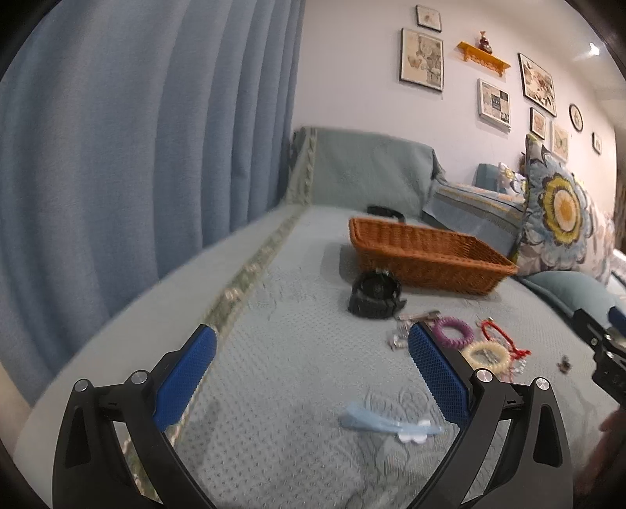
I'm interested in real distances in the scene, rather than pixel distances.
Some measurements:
Input: Measure how far point x=161, y=128 and point x=265, y=225 are from each other.
Output: Approximately 40.7cm.
Input: what's the real distance point x=371, y=108 to point x=385, y=334
Output: Approximately 142.5cm.
Input: Tell me the distance between the camera and point x=429, y=138.
Output: Approximately 124.2cm.
Input: Let me know the depth of point x=294, y=185.
Output: Approximately 121.4cm.
Input: From this vantage point, how far off is point x=385, y=334?
Output: Approximately 23.6cm.
Input: farther from camera: point x=265, y=225 than point x=371, y=108?
Output: No.
